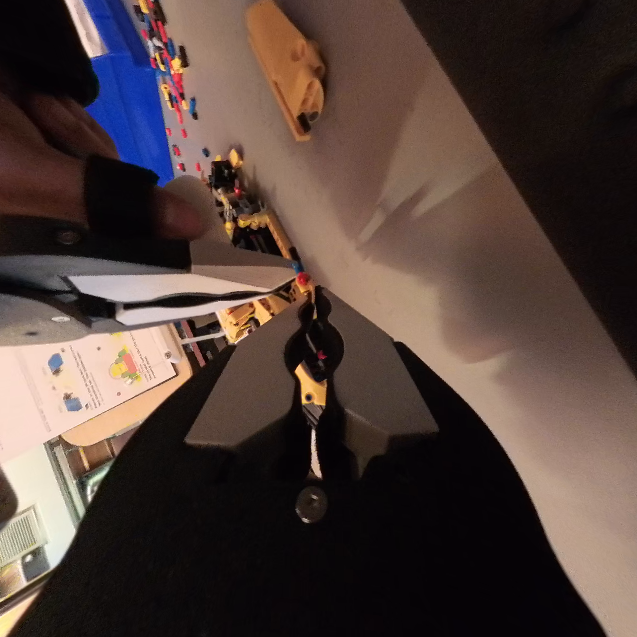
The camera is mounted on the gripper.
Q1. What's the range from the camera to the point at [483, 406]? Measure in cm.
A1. 12.7 cm.

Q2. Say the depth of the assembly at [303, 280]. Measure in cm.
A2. 12.4 cm.

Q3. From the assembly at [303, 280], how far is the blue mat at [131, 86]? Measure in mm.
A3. 462 mm.

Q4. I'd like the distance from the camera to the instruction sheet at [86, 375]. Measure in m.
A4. 0.459 m.

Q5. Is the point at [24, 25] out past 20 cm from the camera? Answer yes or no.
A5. No.

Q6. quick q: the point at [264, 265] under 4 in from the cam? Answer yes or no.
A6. No.

